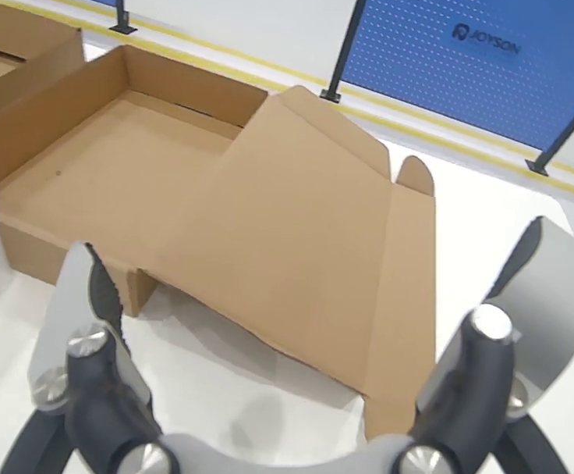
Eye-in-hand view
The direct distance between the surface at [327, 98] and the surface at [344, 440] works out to 2400 mm.
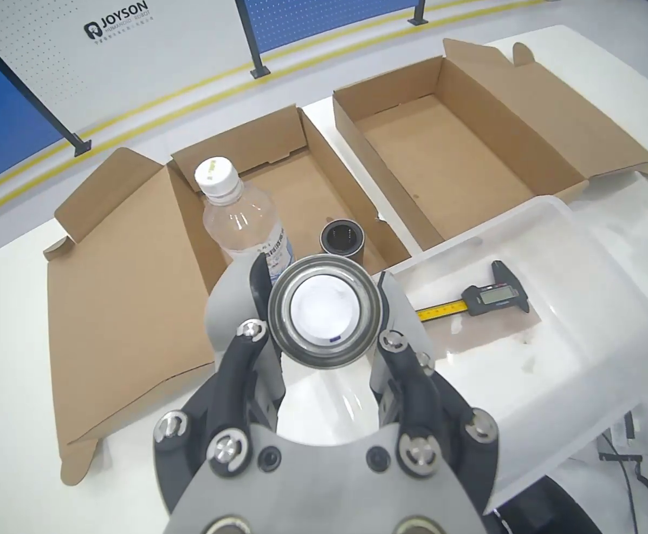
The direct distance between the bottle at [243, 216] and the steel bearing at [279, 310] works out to 141 mm.
